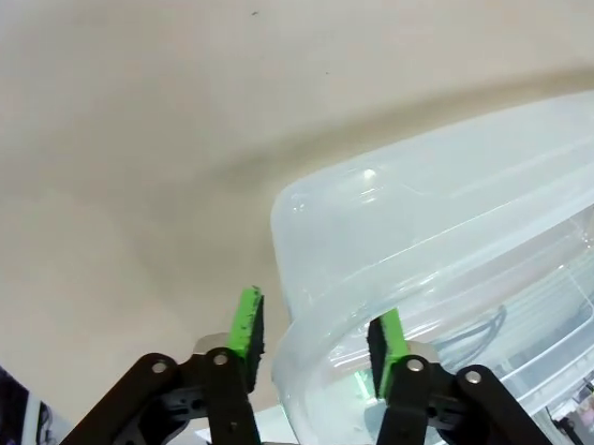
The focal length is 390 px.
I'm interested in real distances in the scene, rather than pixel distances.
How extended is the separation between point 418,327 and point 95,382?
23.8cm

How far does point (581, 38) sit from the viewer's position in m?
0.184

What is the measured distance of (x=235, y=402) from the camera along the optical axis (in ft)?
0.309

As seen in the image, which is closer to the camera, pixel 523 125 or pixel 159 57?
pixel 159 57

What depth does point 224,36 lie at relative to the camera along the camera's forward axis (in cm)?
14.2

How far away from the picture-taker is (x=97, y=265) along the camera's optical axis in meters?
0.181

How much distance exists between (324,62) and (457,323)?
0.778 feet

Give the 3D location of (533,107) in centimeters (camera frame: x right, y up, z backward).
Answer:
(14.6, 7.1, -20.2)

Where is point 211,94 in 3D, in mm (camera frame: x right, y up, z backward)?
(-36, 53, -154)

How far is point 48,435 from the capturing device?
1.287 meters

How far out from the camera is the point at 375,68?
0.545 ft

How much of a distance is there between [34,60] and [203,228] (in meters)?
0.112

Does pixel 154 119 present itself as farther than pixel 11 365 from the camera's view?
No

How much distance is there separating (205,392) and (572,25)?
273 millimetres

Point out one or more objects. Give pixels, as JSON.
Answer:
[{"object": "basket", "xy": [434, 194]}]

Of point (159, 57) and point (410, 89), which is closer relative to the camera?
point (159, 57)

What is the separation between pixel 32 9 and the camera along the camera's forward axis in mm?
111

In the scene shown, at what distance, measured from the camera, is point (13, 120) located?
13.2cm
